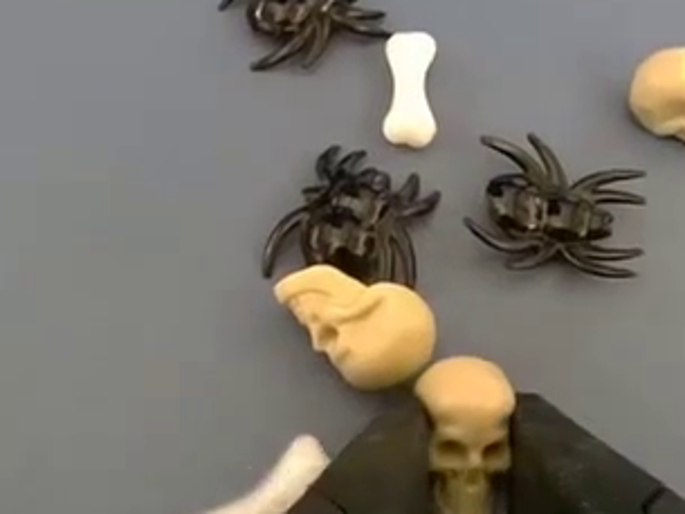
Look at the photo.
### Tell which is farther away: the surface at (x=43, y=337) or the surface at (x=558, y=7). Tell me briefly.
The more distant is the surface at (x=558, y=7).

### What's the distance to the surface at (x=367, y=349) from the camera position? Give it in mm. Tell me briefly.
About 103 mm from the camera.

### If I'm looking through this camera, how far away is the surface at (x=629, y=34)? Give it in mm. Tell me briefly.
Depth: 154 mm.

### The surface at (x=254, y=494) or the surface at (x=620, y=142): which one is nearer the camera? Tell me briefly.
The surface at (x=254, y=494) is in front.

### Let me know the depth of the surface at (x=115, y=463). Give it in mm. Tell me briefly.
I'd estimate 104 mm.

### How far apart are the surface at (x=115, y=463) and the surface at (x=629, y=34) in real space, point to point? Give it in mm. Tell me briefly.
roughly 130 mm

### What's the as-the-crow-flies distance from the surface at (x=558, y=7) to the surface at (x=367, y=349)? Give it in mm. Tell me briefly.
94 mm or so.

